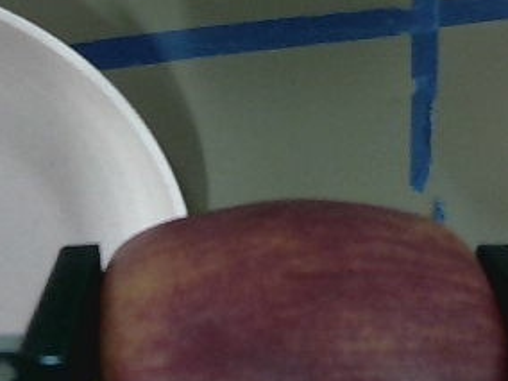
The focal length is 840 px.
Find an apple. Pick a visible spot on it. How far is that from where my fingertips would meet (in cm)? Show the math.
Where the fingertips would meet: pixel (289, 286), depth: about 15.9 cm
Apple: pixel (304, 355), depth: about 12.5 cm
Ahead = object depth - fingertip depth = 12.5 - 15.9 = -3.4 cm
Right of the fingertips: about 0.0 cm
Down from the fingertips: about 0.2 cm
Total distance = sqrt(ahead^2 + right^2 + down^2) = sqrt((-3.4)^2 + 0.0^2 + 0.2^2) = 3.4 cm
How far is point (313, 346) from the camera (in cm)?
12.5
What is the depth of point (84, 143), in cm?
24.9
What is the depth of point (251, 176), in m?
0.279
